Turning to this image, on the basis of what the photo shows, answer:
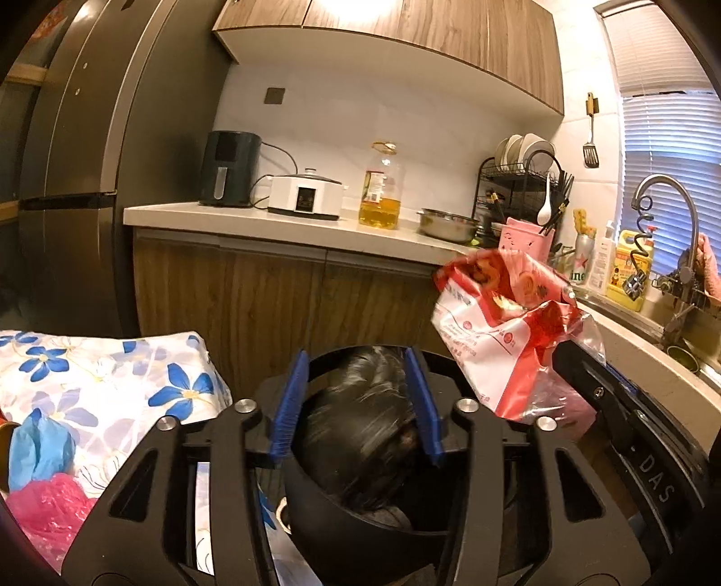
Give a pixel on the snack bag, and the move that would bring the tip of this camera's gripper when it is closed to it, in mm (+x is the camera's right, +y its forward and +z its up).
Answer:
(500, 325), offset (80, 7, 14)

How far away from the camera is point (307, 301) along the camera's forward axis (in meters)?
0.728

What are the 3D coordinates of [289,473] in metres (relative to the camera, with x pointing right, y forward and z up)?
(-0.042, 0.140, -0.117)

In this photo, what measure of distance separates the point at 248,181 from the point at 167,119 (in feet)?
1.395

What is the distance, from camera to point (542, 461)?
5.0 cm

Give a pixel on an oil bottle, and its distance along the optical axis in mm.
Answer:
(381,185), 968 mm

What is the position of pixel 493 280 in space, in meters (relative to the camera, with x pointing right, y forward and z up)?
(0.088, 0.162, 0.005)

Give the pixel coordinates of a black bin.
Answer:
(360, 509)

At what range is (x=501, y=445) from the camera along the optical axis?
60 mm

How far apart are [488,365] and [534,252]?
0.644 metres

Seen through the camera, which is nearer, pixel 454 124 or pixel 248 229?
pixel 248 229

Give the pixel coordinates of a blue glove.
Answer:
(38, 446)

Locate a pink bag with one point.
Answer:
[49,509]

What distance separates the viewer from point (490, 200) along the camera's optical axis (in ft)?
3.764

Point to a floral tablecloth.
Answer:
(104, 374)

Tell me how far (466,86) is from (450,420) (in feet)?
4.430

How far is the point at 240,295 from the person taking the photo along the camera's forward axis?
0.704m

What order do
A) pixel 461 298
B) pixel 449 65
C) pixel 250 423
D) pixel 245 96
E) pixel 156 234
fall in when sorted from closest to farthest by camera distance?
1. pixel 250 423
2. pixel 461 298
3. pixel 156 234
4. pixel 449 65
5. pixel 245 96

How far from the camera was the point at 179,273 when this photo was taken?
2.189 ft

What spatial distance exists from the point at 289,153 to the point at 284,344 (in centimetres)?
83.6

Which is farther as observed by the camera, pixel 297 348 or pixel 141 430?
pixel 297 348

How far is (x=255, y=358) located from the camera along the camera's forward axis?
0.765 metres

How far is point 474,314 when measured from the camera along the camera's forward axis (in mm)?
150
